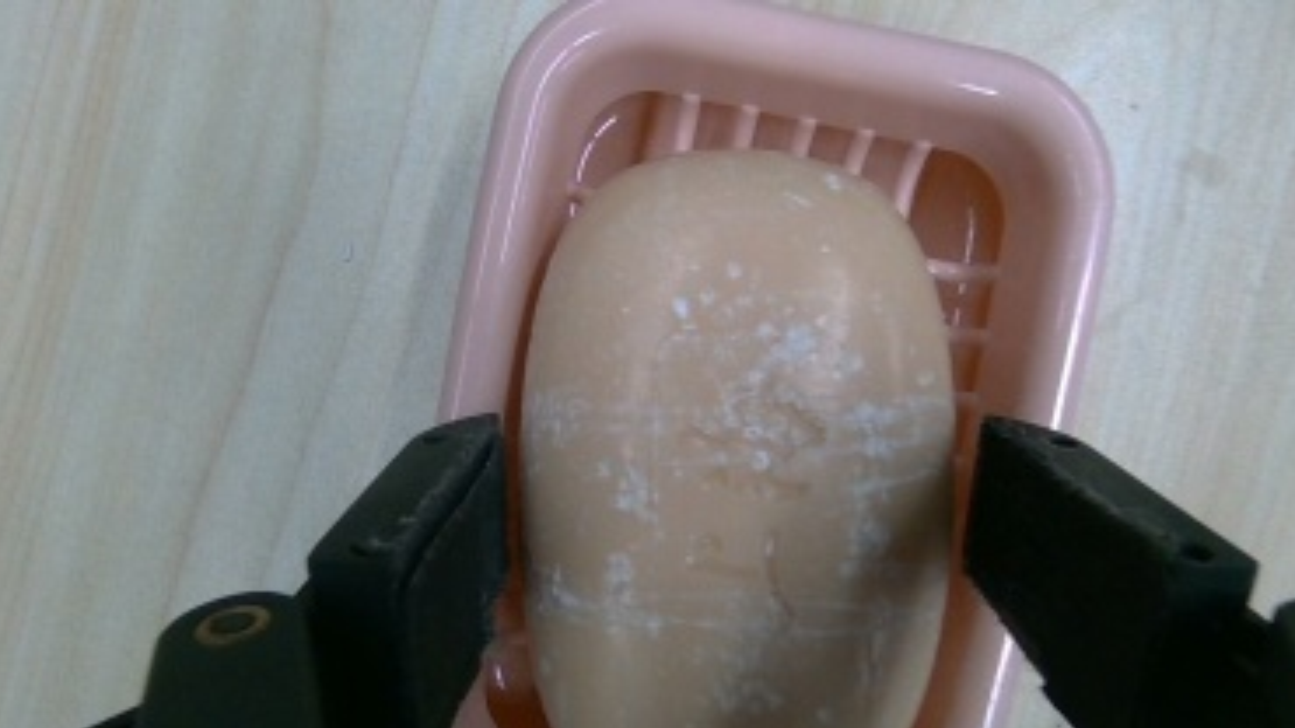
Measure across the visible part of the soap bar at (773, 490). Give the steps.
Real span ≈ 4.6 cm
Edges: (523, 490), (950, 490)
Apparent span = 950 − 523 = 427 px
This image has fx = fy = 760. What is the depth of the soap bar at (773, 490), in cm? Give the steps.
Depth = focal length × real span / apparent span = 760 × 4.6 / 427 = 8.2 cm
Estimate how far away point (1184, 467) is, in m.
0.138
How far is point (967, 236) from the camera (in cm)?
11.9
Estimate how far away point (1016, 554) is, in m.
0.084
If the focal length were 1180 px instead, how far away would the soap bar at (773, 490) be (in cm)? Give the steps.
Depth = focal length × real span / apparent span = 1180 × 4.6 / 427 = 12.7 cm
